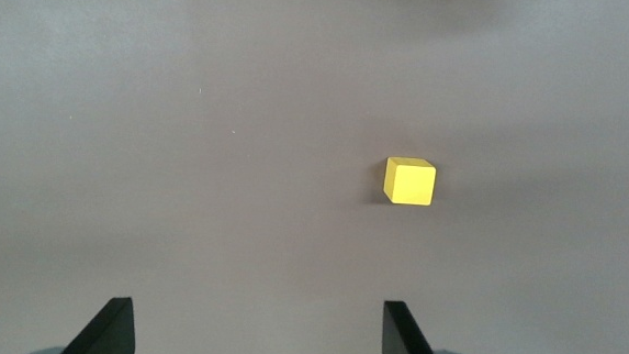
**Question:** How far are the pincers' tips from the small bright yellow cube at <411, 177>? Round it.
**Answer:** approx. 0.38m

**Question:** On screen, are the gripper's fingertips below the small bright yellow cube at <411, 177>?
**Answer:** yes

